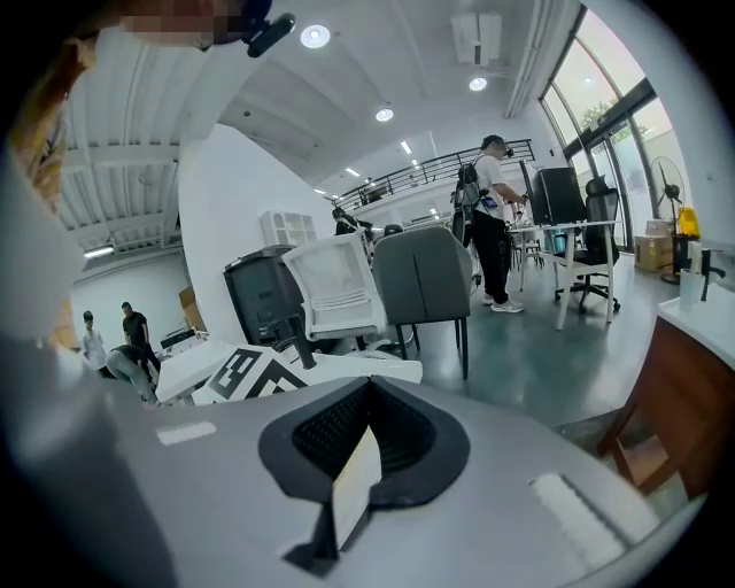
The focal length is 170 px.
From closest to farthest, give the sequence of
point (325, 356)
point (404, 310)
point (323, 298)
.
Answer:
point (325, 356) → point (404, 310) → point (323, 298)

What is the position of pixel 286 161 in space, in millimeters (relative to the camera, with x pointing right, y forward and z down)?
(-2796, 4741, -4415)

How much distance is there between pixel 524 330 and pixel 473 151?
5.271 meters

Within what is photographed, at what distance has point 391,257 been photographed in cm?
67.3

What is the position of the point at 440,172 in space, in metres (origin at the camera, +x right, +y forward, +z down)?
(2.269, 4.653, -3.770)

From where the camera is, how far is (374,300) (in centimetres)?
89.3

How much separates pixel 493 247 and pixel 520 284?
789mm

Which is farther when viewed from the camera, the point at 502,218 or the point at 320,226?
the point at 320,226

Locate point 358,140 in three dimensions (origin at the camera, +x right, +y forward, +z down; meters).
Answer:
(-0.324, 4.530, -4.845)

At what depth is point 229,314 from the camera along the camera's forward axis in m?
1.204

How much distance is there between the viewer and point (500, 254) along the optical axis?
1261mm

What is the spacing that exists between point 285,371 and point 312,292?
87.6 centimetres

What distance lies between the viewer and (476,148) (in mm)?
3527

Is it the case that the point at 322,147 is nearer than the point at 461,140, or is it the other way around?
the point at 461,140

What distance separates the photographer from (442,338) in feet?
4.189

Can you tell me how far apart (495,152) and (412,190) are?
430.3 cm

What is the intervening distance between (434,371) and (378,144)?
6354 mm

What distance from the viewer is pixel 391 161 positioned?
16.840 ft

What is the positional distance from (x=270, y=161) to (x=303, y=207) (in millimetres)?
1116

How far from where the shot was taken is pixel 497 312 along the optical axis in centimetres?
136.4

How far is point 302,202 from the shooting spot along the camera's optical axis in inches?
126.70

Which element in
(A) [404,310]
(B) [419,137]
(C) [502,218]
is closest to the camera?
(A) [404,310]

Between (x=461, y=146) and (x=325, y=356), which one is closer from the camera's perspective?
(x=325, y=356)
